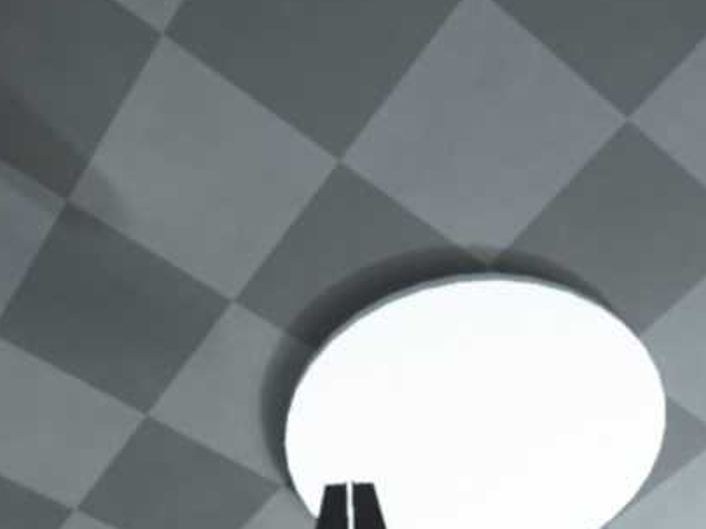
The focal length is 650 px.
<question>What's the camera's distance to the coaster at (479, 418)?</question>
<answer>6.7 inches</answer>
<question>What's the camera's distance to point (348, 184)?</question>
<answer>5.7 inches</answer>
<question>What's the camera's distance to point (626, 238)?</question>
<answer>6.0 inches</answer>
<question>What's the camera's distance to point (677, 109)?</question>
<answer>5.5 inches</answer>
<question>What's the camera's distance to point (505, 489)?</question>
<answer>7.1 inches</answer>
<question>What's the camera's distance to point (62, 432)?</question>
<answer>6.9 inches</answer>
